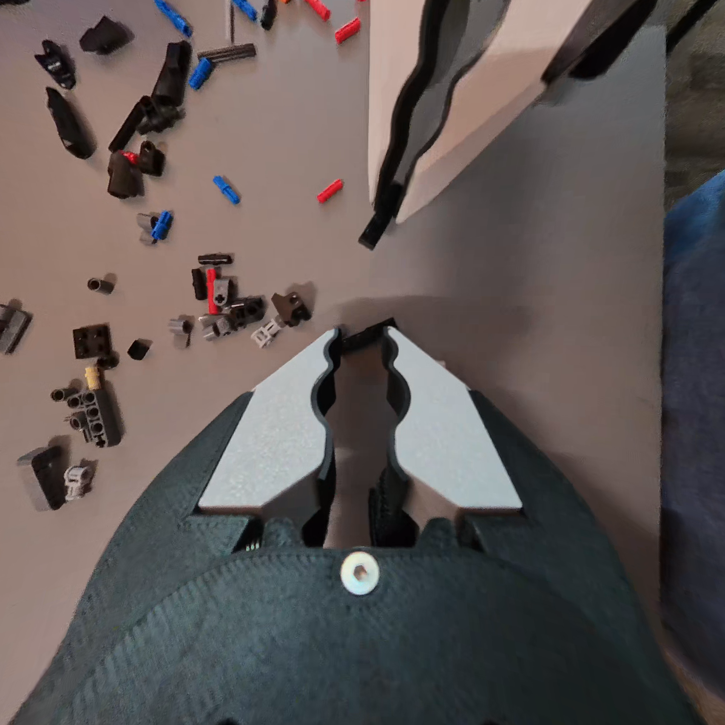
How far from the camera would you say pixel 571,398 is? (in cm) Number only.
16.2
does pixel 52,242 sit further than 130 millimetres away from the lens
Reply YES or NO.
YES.
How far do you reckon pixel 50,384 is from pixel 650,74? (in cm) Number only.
37.0
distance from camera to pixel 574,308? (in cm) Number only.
16.4
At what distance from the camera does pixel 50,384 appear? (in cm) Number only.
16.3
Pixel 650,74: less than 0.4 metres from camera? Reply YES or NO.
YES.
